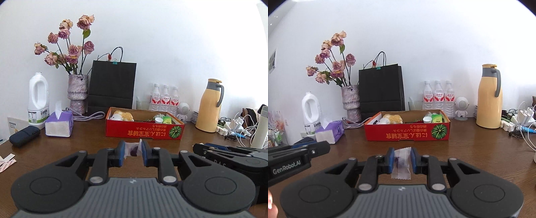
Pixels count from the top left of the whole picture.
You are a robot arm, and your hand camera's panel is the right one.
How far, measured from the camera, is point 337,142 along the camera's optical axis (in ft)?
1.602

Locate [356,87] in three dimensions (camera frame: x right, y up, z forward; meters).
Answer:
(-0.284, 0.204, 0.712)

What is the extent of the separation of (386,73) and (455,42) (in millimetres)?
466

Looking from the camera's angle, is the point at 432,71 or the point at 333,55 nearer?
the point at 432,71

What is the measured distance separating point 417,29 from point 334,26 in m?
0.689

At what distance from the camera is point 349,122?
758 mm

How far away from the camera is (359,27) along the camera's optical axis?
2.193 ft

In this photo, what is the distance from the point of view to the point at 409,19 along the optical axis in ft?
1.978

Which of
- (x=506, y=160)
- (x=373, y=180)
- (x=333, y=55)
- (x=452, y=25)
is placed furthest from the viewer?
(x=333, y=55)

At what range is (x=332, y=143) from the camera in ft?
1.527

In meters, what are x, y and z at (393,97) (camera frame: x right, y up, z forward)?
(-0.050, 0.124, 0.660)

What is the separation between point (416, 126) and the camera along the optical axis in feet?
1.446

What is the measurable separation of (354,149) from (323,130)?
173 millimetres

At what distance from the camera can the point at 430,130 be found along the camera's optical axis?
0.440 meters

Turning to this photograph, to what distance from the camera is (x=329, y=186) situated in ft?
0.164

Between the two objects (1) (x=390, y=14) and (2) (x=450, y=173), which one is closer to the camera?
(2) (x=450, y=173)

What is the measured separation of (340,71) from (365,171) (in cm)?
68.3

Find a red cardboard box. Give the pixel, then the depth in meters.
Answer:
(407,134), 0.455 meters
